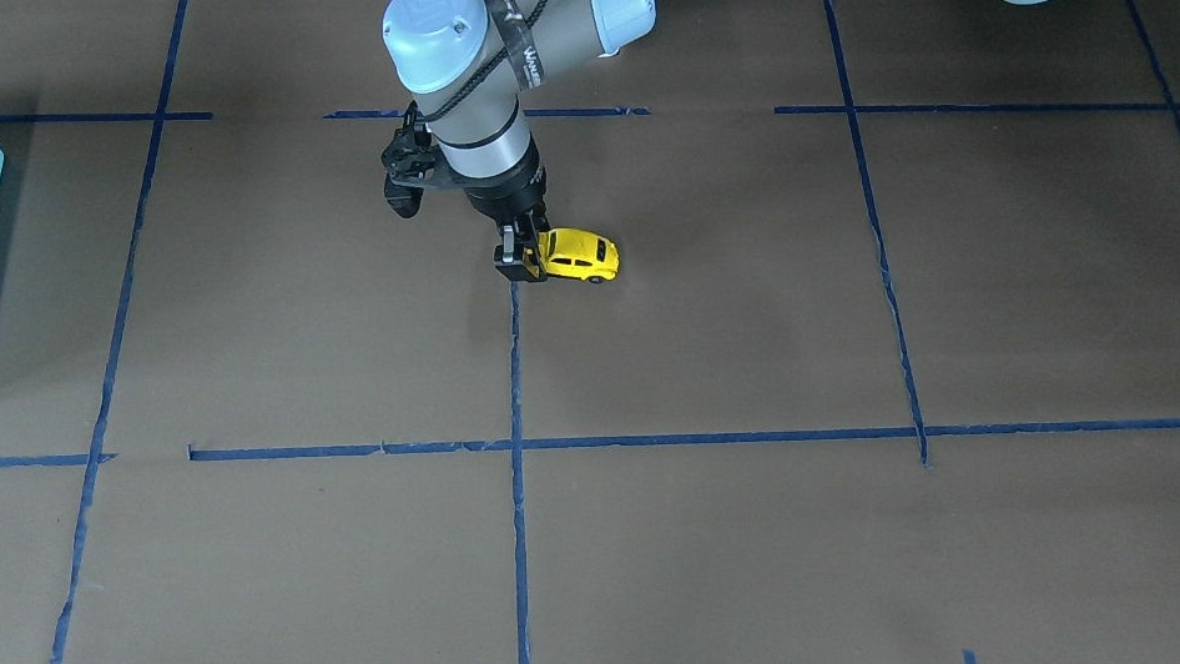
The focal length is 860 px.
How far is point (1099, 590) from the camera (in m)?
0.804
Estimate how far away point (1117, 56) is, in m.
1.073
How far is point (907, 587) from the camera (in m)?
0.792
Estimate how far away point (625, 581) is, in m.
0.787
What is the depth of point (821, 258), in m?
0.931
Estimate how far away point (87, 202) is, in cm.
92.2
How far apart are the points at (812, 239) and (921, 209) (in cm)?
13.5
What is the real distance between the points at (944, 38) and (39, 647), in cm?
116.7
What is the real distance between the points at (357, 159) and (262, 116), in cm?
12.3
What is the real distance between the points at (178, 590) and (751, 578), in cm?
51.4
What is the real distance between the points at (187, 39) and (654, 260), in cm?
61.3
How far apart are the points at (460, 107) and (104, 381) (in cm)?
47.7
